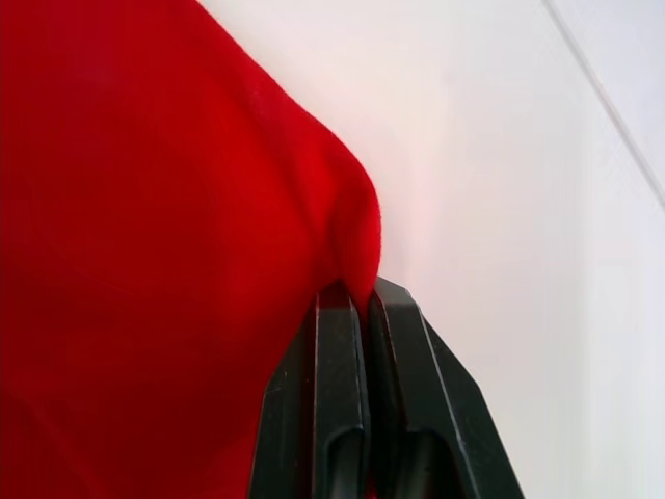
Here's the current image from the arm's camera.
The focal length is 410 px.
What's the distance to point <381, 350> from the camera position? 6.6 cm
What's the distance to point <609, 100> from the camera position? 18.1 cm
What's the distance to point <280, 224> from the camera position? 9.9 cm
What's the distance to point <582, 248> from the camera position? 15.8 cm
